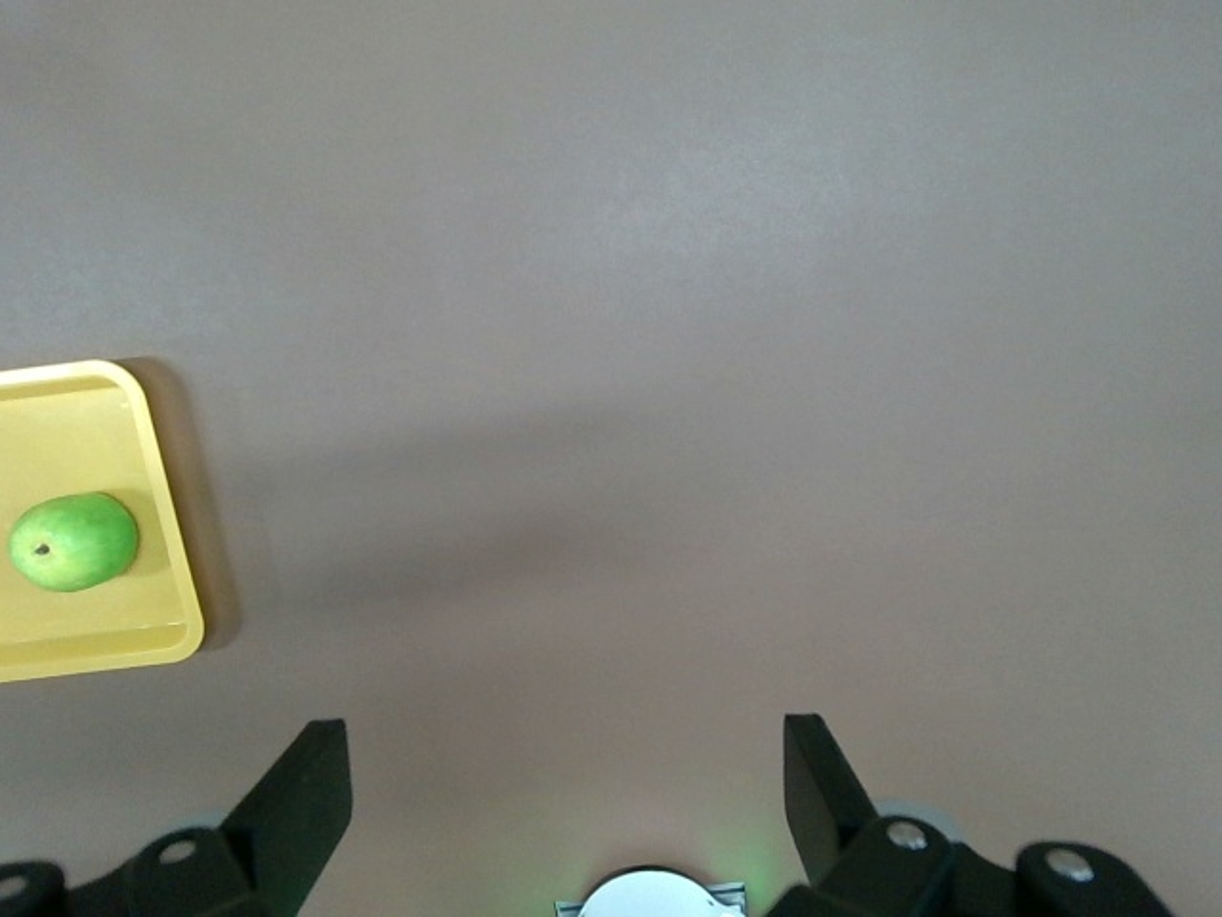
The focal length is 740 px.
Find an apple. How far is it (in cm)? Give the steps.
Location: (73, 541)
Edge pixels: (62, 498), (85, 589)
Size in pixels = sqrt((85 - 62)^2 + (589 - 498)^2) = 94 px
Real size ≈ 7.5 cm
Distance = focal length * real size / size in pixels = 740 * 7.5 / 94 = 59.0 cm
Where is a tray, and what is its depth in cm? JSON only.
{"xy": [98, 644], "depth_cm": 65.0}
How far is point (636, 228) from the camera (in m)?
0.580
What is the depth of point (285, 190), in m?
0.579
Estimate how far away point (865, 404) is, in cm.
60.6
